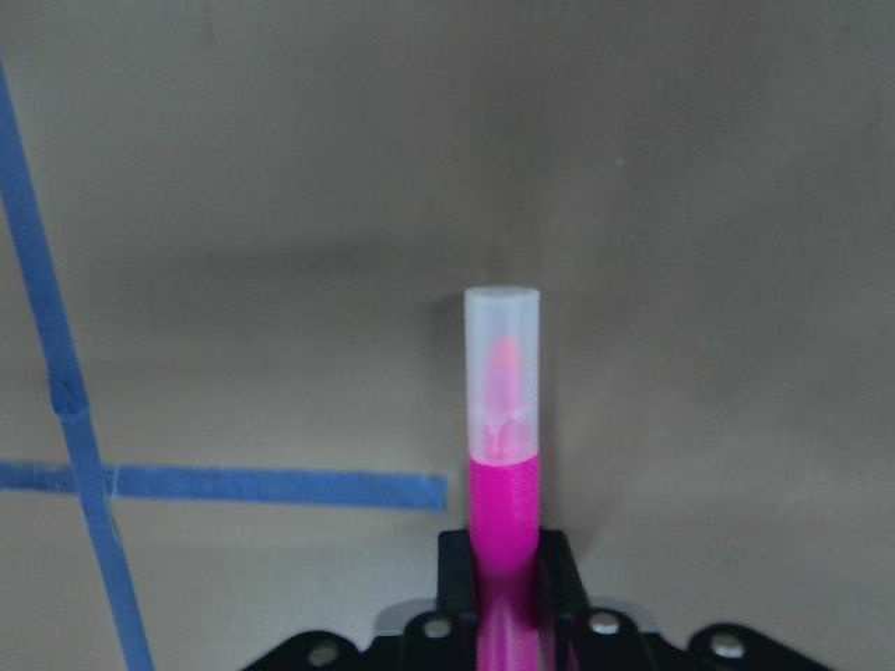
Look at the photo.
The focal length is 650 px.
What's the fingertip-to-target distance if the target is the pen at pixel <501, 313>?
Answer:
The pen at pixel <501, 313> is located 7.1 centimetres from the end effector's fingertips.
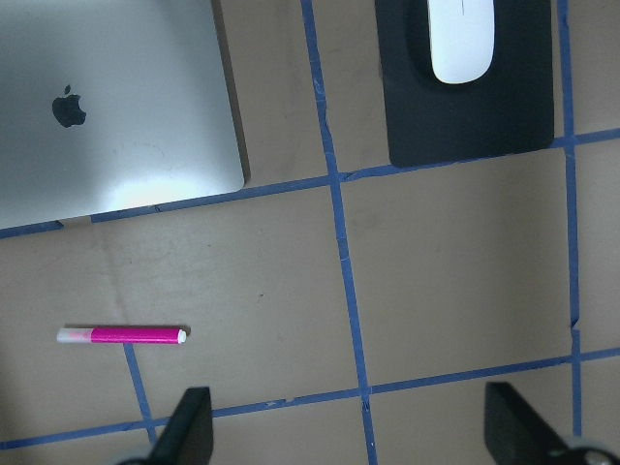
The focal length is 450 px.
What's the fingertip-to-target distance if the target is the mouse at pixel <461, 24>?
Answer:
The mouse at pixel <461, 24> is located 36.4 centimetres from the end effector's fingertips.
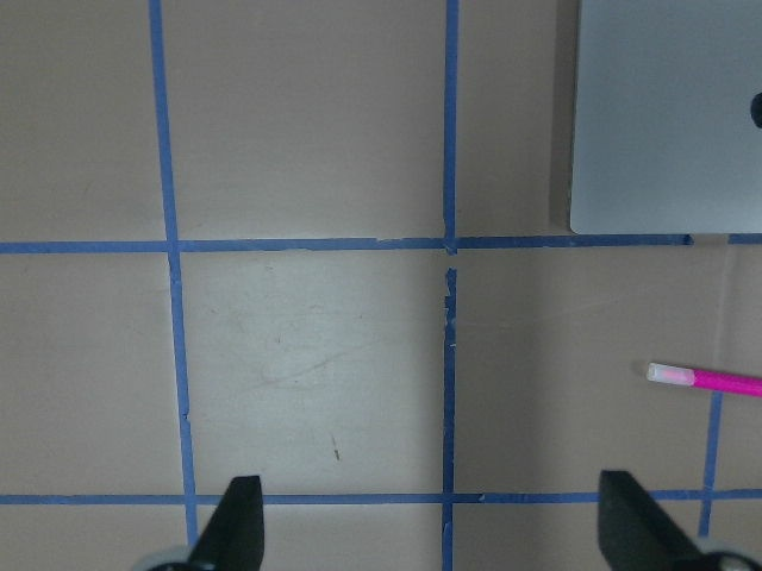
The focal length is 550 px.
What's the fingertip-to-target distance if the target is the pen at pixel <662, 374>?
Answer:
The pen at pixel <662, 374> is located 40.0 centimetres from the end effector's fingertips.
